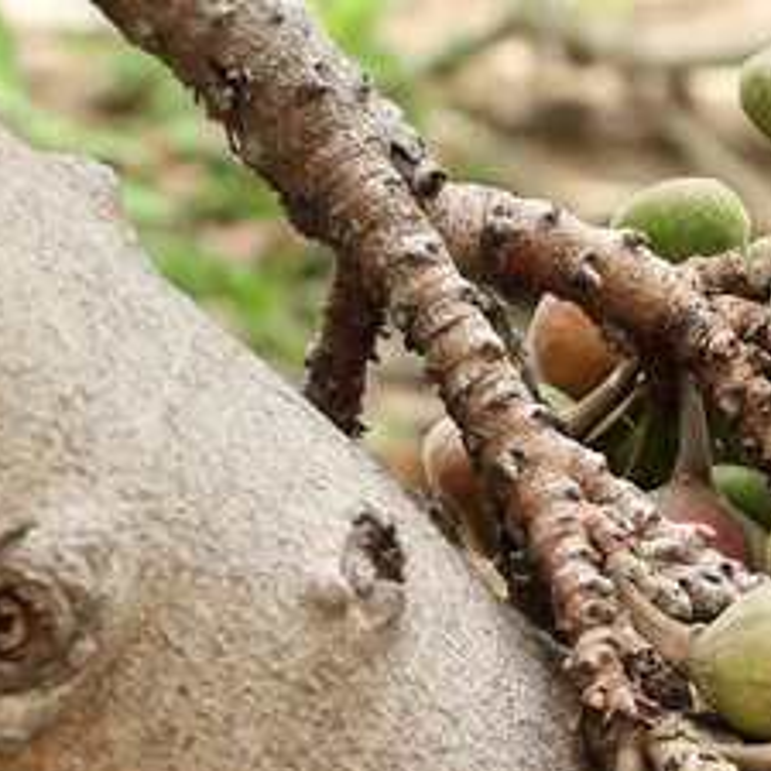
Determine whether the small twig near (344, 351) is located at a distance greater than 1.7 metres from the camera. Return a boolean.

false

Guess how far the spot at pixel (217, 690) is from the lens. A rough figure will do.

0.77 metres

How far does the spot at pixel (687, 447) sit from the small twig near (344, 351)? A rough figure will do.

0.09 metres

How far off is the spot at pixel (227, 669) from whoever took this picture? A rough figure will do.

0.78 metres

What's the camera depth reading for the spot at pixel (687, 447)? A rough figure will do.

0.86 metres

Estimate, in the real 3D scene, the distance from the spot at pixel (481, 409) to the spot at pixel (227, 669). A rough figure will do.

0.09 metres

Are the camera and the spot at pixel (481, 409) separated by more than 0.4 metres? Return a boolean.

true

